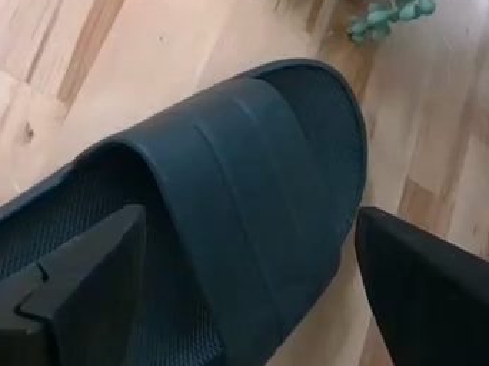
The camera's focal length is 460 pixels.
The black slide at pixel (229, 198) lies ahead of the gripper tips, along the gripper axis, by 4 centimetres.
